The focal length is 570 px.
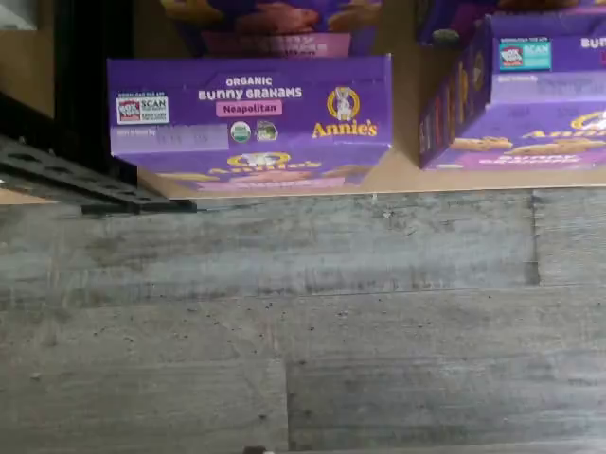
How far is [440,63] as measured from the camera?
0.479m

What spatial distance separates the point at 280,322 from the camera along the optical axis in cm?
54.0

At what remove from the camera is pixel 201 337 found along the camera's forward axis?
0.542 metres

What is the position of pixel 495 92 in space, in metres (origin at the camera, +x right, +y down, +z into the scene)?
(0.088, -0.070, 0.275)

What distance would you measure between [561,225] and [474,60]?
0.291 meters

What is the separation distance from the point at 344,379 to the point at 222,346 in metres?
0.118

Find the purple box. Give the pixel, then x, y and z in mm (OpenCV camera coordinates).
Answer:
(249, 101), at (-30, -65, 274)

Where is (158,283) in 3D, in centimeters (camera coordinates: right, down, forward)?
(-14.6, 4.4, 54.7)

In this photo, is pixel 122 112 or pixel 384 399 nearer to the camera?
pixel 122 112

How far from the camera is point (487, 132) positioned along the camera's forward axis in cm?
32.9

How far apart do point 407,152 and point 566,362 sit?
0.248 meters

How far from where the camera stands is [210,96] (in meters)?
0.274

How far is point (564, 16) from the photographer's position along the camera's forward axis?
276 millimetres

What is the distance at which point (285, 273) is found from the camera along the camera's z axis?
544mm

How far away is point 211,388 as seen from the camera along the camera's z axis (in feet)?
1.768

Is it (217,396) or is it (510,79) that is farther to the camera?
(217,396)

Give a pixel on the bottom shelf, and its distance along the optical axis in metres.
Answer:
[402, 173], 0.476 metres

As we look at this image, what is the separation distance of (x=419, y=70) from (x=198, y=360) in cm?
32.9
